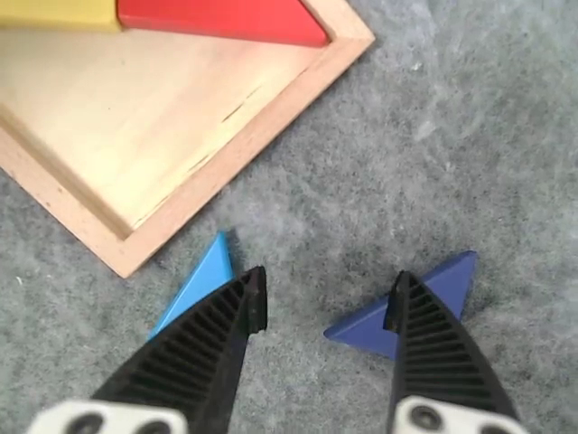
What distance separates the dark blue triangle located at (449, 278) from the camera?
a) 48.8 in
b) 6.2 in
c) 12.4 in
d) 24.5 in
b
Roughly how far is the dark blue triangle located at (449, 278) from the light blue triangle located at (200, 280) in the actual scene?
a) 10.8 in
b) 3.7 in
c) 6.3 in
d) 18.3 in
b
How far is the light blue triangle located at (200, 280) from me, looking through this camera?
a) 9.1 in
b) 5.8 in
b
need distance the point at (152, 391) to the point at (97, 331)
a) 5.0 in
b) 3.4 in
b
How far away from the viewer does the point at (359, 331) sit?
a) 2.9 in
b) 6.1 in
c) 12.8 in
b
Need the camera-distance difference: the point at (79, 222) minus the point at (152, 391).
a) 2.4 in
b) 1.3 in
a
